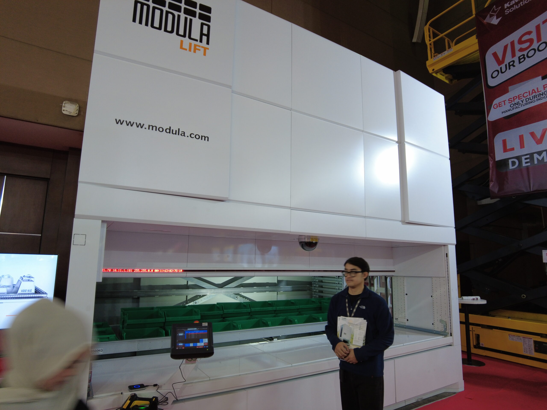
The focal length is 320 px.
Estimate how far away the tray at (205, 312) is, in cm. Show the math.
Edge pixels: (189, 307), (219, 305)
Physical size ≈ 39.9 cm
Apparent size = √((219 - 189)² + (307 - 305)²) = 30 px
Distance = focal length × physical size / apparent size = 320 × 39.9 / 30 = 425.6 cm
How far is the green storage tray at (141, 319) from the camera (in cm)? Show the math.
Edge pixels: (122, 320), (165, 317)
Physical size ≈ 48.4 cm
Apparent size = √((165 - 122)² + (320 - 317)²) = 43 px
Distance = focal length × physical size / apparent size = 320 × 48.4 / 43 = 360.2 cm
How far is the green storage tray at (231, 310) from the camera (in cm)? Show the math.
Edge pixels: (216, 303), (250, 311)
Physical size ≈ 47.9 cm
Apparent size = √((250 - 216)² + (311 - 303)²) = 35 px
Distance = focal length × physical size / apparent size = 320 × 47.9 / 35 = 437.9 cm
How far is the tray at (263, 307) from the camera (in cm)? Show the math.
Edge pixels: (250, 308), (275, 307)
Physical size ≈ 36.5 cm
Apparent size = √((275 - 250)² + (308 - 307)²) = 25 px
Distance = focal length × physical size / apparent size = 320 × 36.5 / 25 = 467.2 cm
